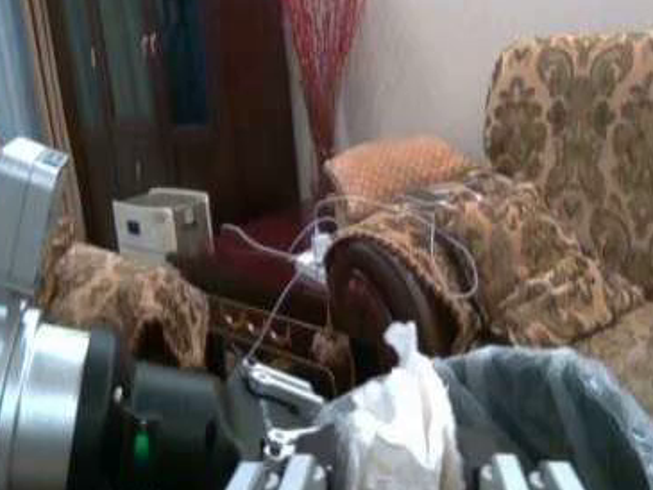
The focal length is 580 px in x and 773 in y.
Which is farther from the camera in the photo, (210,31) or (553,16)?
(210,31)

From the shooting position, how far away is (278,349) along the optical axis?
180.9 centimetres

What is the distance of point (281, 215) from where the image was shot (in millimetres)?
2521

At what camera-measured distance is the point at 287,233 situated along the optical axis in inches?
89.05

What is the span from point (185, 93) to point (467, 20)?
128.1cm

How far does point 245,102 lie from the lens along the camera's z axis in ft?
8.60

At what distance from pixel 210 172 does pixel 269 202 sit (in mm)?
294

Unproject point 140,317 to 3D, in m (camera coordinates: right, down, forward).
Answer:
(-0.398, 0.117, 1.266)

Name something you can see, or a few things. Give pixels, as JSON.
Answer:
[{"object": "bin", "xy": [616, 431]}]

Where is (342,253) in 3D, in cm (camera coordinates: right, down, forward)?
(4.1, 1.5, 144.6)

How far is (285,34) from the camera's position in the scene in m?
2.74

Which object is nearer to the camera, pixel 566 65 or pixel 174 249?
pixel 566 65

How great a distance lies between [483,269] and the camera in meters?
1.36

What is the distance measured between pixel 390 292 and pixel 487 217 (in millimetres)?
280

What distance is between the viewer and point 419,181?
72.48 inches

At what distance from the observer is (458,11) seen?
6.985ft

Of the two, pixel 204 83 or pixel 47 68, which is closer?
pixel 204 83

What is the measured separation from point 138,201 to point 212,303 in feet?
2.33
